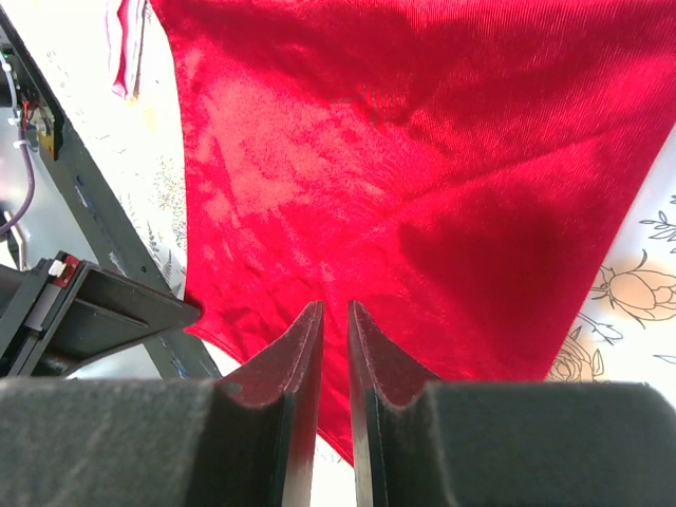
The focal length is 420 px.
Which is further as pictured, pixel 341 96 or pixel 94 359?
pixel 94 359

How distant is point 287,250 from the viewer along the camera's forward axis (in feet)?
0.74

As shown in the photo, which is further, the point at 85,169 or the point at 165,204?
the point at 85,169

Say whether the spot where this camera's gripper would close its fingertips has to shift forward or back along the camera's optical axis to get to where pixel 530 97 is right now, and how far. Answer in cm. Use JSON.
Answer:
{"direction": "back", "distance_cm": 2.7}

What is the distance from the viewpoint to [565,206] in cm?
12.6

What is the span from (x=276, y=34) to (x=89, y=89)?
0.846ft

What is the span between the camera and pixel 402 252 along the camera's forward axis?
0.17 m

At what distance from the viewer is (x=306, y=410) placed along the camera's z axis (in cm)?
9.1

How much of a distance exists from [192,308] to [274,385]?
9.42 inches

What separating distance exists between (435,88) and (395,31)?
0.079 ft

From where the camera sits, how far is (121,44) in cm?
26.9

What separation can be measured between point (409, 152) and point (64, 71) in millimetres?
378

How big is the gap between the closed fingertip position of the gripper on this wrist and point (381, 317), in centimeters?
4.8

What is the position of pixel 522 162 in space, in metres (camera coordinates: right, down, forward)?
(0.058, -0.030, 0.129)

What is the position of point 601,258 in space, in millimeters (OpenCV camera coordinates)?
(80, 0, 125)

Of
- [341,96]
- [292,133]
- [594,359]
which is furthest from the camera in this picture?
[292,133]

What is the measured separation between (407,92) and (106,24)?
234 mm

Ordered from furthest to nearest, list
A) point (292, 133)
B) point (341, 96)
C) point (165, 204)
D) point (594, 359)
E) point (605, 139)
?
point (165, 204) → point (292, 133) → point (341, 96) → point (594, 359) → point (605, 139)

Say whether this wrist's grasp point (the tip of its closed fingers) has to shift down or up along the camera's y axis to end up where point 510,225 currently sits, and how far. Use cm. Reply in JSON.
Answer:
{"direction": "up", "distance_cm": 3.0}

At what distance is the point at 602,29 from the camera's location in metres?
0.11

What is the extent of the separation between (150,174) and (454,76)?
0.850ft

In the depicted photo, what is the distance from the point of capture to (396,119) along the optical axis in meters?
0.15

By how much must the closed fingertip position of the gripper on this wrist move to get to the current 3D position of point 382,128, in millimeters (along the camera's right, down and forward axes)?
(19, -70, 12)

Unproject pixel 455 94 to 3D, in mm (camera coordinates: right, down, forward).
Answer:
(39, -54, 136)

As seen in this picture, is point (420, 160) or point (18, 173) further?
point (18, 173)

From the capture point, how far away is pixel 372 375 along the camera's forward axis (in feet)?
0.27

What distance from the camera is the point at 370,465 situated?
0.201 feet
